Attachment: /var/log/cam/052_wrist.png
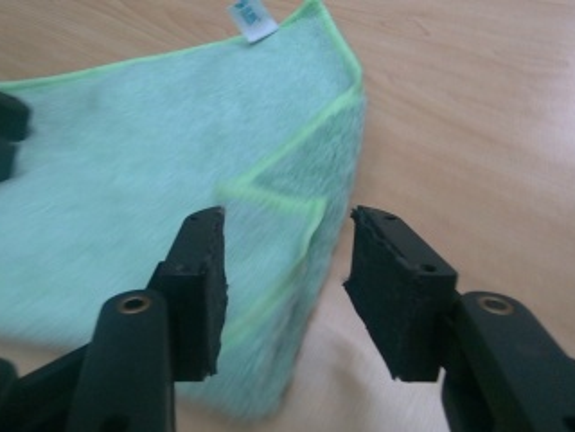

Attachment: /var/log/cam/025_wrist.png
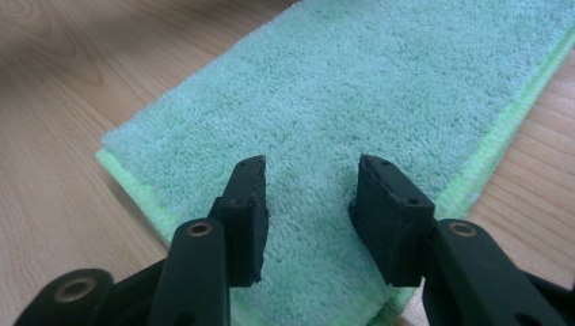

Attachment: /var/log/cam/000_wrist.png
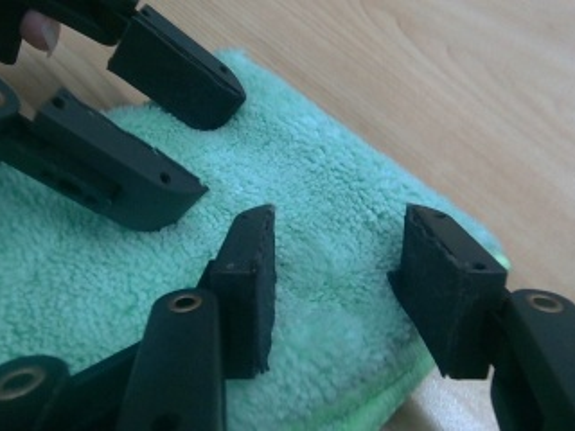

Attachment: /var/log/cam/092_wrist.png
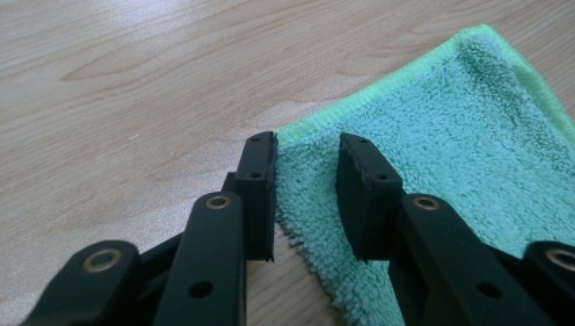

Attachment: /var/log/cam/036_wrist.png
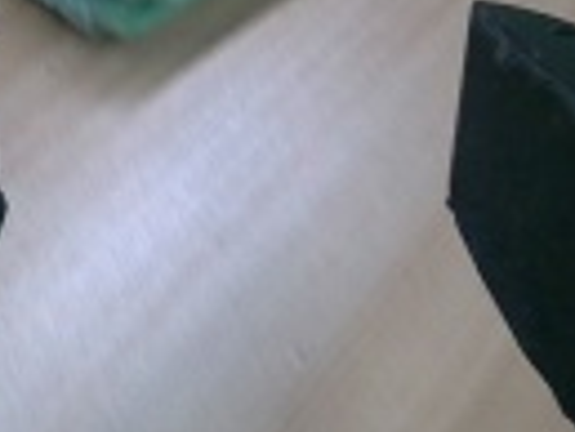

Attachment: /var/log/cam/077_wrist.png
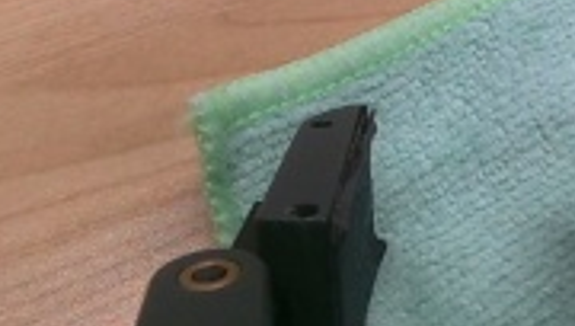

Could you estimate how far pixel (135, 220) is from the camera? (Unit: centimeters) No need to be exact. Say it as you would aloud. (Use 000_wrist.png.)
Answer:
Ten centimetres.
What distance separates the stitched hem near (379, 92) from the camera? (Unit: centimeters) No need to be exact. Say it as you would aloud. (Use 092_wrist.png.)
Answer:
Twelve centimetres.
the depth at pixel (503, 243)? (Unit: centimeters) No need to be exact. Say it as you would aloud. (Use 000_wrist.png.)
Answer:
Twelve centimetres.
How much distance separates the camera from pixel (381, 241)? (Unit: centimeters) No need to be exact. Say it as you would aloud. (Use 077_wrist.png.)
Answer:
Ten centimetres.
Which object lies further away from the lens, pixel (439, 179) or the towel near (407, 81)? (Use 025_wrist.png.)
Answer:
The towel near (407, 81).
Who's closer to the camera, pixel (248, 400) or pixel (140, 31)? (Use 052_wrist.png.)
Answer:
Pixel (248, 400).
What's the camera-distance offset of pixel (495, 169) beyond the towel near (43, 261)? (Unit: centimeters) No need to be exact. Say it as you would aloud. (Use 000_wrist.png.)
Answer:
Four centimetres.
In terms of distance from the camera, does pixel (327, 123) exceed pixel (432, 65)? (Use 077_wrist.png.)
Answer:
No.
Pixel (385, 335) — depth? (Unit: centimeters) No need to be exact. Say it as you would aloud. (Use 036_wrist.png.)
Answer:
Seventeen centimetres.
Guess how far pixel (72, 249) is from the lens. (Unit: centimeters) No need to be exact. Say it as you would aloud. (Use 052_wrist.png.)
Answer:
Seventeen centimetres.
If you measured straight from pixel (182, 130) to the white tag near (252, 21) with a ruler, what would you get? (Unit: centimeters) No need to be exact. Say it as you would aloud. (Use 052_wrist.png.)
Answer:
Eleven centimetres.
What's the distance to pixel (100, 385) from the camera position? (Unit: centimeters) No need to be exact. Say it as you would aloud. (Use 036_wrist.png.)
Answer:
Sixteen centimetres.
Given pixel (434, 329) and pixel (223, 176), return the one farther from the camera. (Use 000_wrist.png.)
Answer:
Pixel (223, 176).
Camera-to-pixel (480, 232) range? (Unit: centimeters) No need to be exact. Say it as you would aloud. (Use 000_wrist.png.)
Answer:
Ten centimetres.
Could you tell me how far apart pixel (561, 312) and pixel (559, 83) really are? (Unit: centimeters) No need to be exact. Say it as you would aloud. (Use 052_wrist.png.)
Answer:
Thirteen centimetres.
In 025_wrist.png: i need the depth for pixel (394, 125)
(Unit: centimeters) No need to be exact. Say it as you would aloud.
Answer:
Eleven centimetres.
